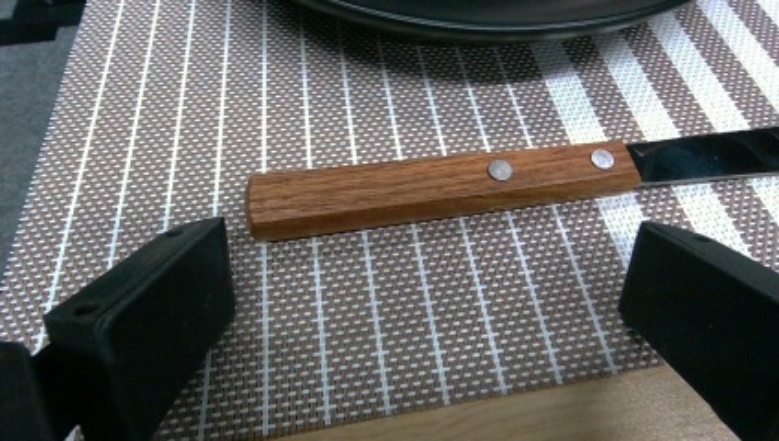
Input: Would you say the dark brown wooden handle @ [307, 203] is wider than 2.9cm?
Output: nope
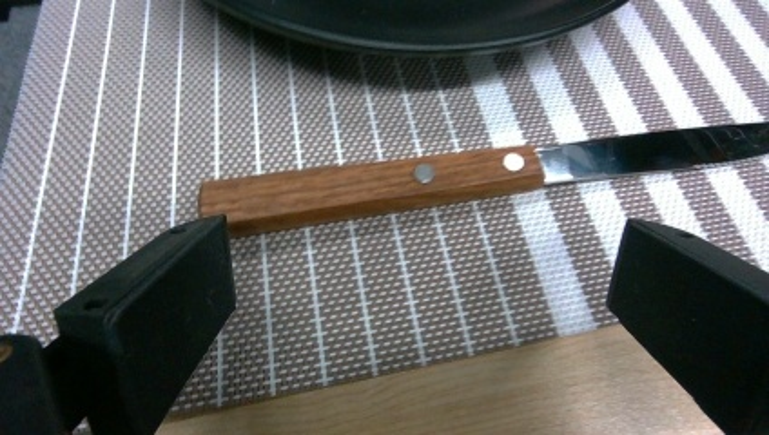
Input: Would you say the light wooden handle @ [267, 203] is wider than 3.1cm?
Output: nope
